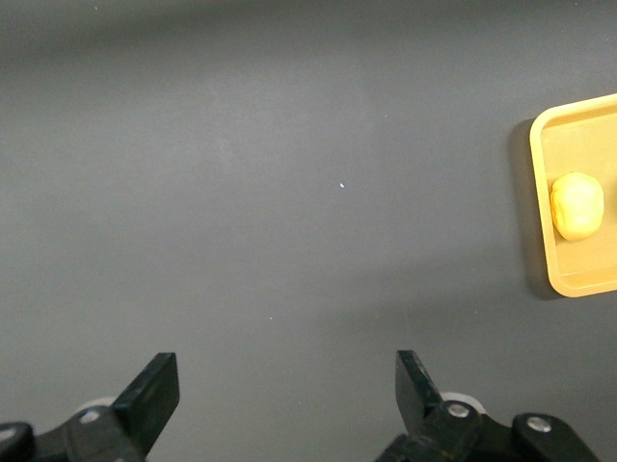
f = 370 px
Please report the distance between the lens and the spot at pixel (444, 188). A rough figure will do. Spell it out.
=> Five hundred thirty-one millimetres
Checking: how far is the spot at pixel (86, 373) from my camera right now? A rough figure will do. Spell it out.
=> Five hundred eighty-seven millimetres
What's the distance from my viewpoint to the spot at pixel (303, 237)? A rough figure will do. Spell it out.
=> Five hundred forty-seven millimetres
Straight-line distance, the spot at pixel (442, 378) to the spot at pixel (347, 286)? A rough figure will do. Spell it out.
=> Two hundred four millimetres
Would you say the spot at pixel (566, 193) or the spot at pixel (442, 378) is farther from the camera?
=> The spot at pixel (442, 378)
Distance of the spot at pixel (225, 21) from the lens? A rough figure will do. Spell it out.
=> Five hundred fifteen millimetres
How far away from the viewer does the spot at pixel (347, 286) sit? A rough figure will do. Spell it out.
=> Five hundred fifty-three millimetres
